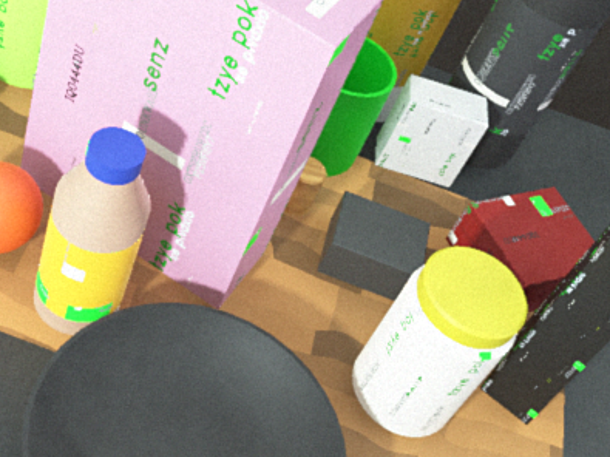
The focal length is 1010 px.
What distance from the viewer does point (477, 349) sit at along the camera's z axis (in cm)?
56.6

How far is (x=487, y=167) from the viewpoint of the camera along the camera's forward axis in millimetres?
823

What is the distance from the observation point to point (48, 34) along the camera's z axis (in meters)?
0.572

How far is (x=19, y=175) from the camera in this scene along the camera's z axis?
23.56 inches

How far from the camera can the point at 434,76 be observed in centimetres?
88.1

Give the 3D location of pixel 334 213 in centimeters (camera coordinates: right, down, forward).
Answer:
(2.1, -1.1, 72.1)

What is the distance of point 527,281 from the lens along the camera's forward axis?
694 mm

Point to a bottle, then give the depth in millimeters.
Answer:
(93, 232), 533 millimeters

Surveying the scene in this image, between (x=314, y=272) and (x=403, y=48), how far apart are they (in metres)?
0.189

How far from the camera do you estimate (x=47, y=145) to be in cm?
63.3

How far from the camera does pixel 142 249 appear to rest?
650 millimetres

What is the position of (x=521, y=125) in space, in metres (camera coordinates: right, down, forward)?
(0.168, -0.080, 0.789)

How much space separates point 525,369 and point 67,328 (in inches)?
11.26
